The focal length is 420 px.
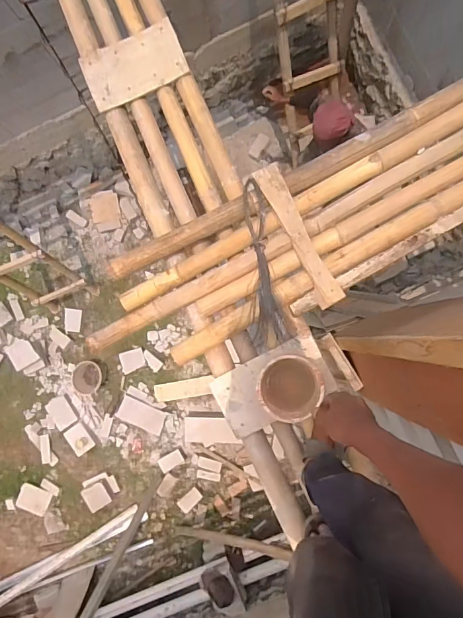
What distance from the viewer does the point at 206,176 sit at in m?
1.189

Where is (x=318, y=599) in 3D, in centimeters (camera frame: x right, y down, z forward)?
(12.1, 40.4, 58.4)

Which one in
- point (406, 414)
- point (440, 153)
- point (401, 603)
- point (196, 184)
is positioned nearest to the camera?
point (401, 603)

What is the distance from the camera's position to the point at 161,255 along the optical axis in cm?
111.9

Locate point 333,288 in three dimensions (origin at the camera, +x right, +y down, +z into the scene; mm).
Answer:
(259, -53, 1061)

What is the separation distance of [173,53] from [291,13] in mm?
1657

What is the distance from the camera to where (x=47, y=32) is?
175.2 centimetres

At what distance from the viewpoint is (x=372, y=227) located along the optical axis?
42.84 inches

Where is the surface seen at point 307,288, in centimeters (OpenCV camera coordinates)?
(19.8, -5.4, 108.9)

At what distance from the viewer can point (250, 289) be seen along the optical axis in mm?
1105

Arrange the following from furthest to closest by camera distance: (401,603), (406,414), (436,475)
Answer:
(406,414) > (401,603) > (436,475)

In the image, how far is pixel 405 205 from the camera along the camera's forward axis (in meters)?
1.091

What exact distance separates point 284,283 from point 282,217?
17.2 cm

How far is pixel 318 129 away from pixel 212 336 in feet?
5.075

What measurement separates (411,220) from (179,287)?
63.3 cm

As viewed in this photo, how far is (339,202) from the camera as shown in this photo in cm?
109.9

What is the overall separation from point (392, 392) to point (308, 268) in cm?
63.1

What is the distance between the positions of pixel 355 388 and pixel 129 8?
1.740 meters

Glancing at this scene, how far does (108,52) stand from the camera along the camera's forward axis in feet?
3.915

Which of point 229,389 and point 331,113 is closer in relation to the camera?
point 229,389

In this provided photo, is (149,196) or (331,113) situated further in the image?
(331,113)

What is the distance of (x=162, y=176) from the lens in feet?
3.935
